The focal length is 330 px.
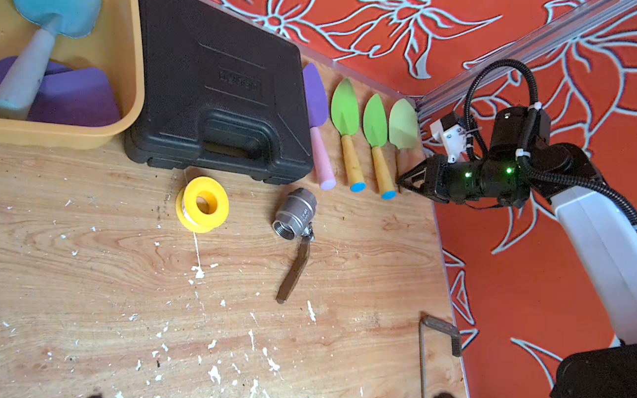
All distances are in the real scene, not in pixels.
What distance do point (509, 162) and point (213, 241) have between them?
0.458 meters

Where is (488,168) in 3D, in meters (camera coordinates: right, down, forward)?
(0.261, -0.042, 0.580)

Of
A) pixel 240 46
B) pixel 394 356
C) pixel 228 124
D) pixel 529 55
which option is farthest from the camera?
pixel 529 55

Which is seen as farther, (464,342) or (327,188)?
(464,342)

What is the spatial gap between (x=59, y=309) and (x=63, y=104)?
0.183 meters

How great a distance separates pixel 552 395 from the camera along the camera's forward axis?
44.0 centimetres

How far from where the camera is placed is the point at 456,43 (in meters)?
0.729

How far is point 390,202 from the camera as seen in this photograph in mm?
669

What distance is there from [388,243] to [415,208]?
128mm

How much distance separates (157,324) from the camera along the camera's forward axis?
0.316m

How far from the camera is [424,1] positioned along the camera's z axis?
0.617 metres

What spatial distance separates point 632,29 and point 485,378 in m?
0.636

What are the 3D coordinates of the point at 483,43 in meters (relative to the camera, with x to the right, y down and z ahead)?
(0.319, -0.286, 0.746)

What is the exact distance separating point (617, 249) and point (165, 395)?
21.29 inches

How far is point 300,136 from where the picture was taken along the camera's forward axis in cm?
44.5

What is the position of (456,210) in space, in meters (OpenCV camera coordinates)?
(0.306, 0.028, 0.821)

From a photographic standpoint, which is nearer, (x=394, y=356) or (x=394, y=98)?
(x=394, y=356)

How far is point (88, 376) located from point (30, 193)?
167 millimetres

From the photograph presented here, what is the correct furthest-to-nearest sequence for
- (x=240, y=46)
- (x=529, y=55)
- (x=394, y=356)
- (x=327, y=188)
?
(x=529, y=55)
(x=394, y=356)
(x=327, y=188)
(x=240, y=46)

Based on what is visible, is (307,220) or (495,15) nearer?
(307,220)

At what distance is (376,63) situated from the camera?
73.9cm

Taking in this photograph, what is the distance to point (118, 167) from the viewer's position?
0.332 m

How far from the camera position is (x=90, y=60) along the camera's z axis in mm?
334
